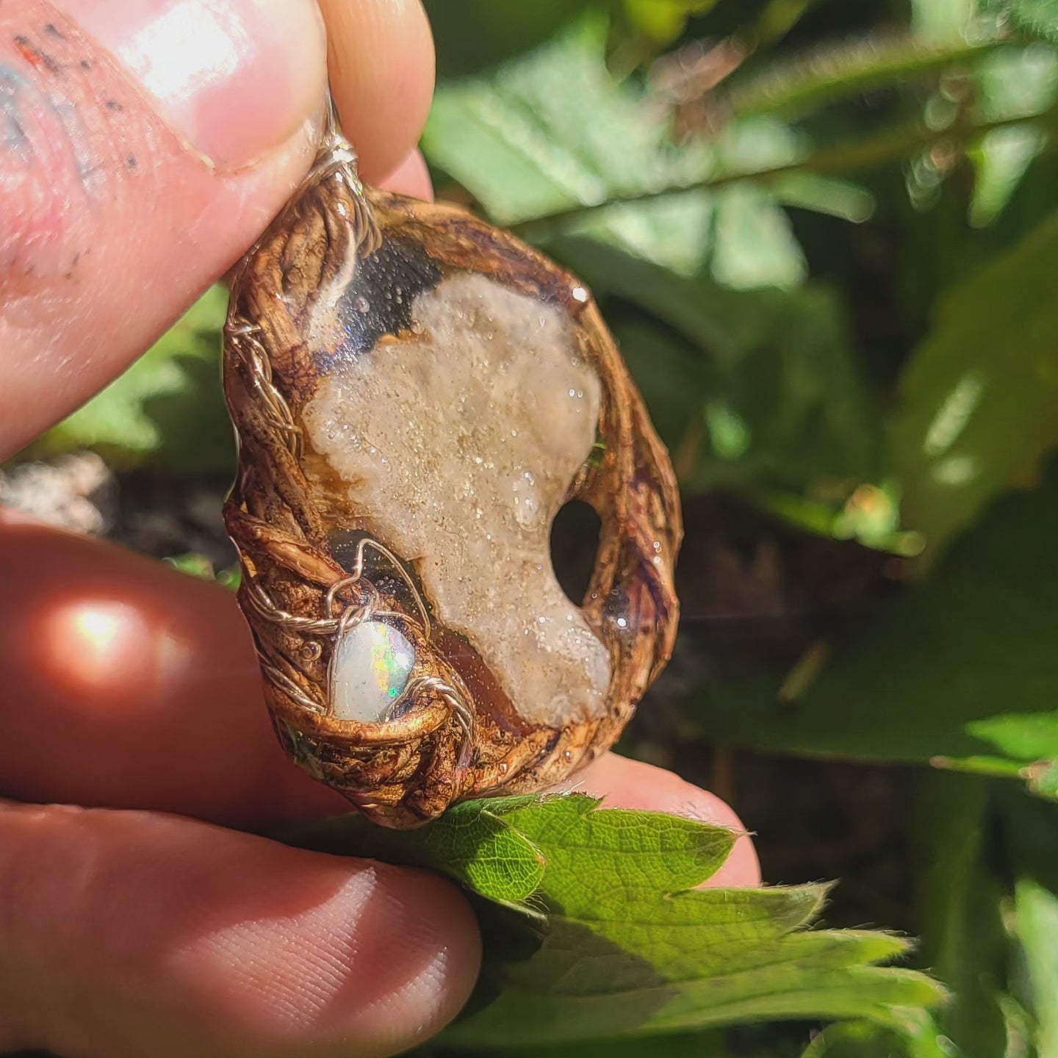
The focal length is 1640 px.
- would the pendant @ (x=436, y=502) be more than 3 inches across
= no
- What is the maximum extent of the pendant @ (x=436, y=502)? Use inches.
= 1.9
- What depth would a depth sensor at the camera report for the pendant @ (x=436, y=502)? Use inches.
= 4.6
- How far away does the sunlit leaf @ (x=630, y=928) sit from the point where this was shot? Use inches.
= 4.6
